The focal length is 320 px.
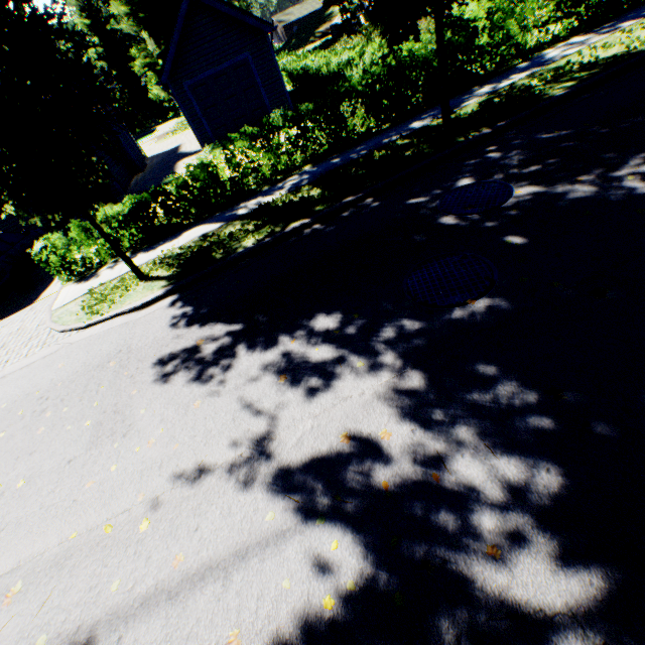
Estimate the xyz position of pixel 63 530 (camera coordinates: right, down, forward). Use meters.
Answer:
(-2.85, 2.30, 3.56)

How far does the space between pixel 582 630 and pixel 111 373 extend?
20.5 ft

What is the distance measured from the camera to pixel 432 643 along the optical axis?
79.8 inches

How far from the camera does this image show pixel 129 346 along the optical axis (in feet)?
19.3

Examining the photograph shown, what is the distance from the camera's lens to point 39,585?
3207mm

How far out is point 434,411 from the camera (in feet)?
10.1

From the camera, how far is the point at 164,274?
24.2ft

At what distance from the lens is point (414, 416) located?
3.11m

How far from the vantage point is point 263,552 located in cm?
272

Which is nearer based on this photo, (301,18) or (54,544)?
(54,544)

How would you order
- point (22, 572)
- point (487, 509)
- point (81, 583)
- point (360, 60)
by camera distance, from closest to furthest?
point (487, 509), point (81, 583), point (22, 572), point (360, 60)

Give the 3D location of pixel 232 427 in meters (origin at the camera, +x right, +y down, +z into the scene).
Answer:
(-1.05, 1.23, 3.76)

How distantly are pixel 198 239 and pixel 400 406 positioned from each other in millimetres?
7061

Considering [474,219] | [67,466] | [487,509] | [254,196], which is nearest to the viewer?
[487,509]

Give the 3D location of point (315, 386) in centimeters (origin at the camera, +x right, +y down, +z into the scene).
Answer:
(-8, 75, 377)

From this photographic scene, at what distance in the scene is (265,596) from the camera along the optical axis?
2.50 metres

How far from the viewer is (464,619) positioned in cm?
205

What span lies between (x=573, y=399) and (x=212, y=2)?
19065 mm

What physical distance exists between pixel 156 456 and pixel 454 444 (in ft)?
11.0

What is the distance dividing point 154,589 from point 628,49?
12902mm

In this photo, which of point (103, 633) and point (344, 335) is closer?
point (103, 633)

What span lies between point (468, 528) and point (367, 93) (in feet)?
33.3

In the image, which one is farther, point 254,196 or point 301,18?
point 301,18
